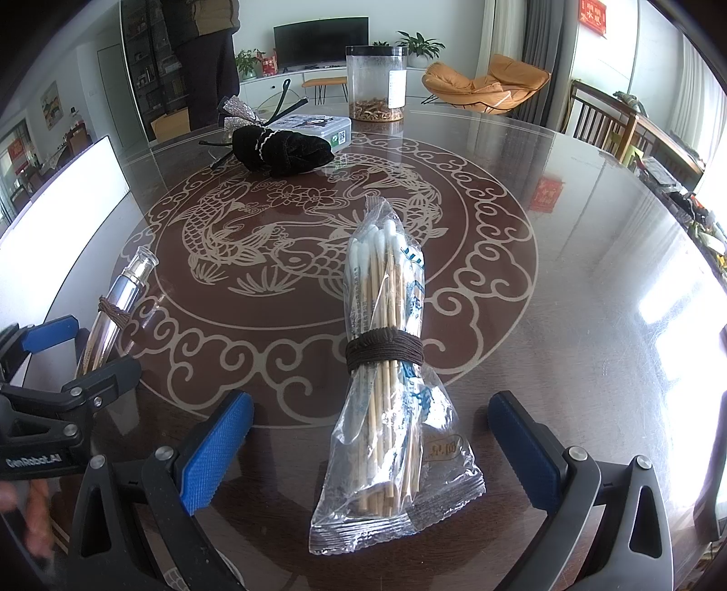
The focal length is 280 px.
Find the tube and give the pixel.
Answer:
[123, 296]

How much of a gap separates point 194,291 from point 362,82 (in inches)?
12.56

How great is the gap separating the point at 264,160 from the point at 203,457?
0.749 ft

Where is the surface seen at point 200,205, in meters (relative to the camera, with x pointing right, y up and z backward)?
(-0.148, 0.096, -0.203)

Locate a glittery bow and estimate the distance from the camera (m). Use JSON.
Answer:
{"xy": [236, 114], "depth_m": 0.215}

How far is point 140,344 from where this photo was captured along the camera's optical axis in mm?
124

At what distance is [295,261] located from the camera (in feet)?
0.51

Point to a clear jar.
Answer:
[375, 84]

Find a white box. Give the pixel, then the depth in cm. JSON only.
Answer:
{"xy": [318, 127], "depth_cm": 20.6}

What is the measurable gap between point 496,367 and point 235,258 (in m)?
0.16

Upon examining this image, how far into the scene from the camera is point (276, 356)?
12.2 centimetres

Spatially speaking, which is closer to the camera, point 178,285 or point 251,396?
point 251,396

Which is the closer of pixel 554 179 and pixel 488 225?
pixel 488 225

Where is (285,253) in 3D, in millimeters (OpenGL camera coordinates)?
(-49, 36, -160)

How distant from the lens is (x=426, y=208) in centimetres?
18.3

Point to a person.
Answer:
(205,55)

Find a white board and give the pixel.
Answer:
(59, 205)

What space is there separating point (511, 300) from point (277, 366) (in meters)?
0.12

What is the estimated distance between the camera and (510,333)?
0.12m

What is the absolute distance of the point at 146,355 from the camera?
0.12 meters

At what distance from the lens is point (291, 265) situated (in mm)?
154

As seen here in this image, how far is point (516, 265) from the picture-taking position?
14.9 cm
